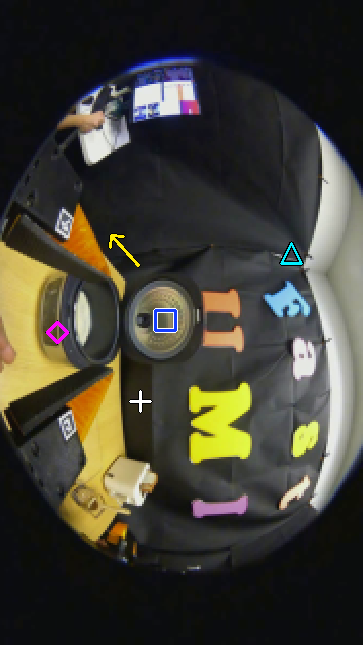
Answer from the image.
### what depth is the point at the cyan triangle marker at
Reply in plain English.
It's about 0.886 m away.

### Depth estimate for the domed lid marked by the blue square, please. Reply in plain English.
Approximately 0.397 m.

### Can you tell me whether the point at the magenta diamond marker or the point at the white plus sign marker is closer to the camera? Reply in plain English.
The point at the magenta diamond marker is closer.

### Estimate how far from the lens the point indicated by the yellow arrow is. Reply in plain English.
About 0.790 m from the camera.

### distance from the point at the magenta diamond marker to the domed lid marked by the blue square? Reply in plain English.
My estimate is 0.264 m.

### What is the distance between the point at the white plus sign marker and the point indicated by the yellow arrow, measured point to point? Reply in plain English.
approx 0.872 m

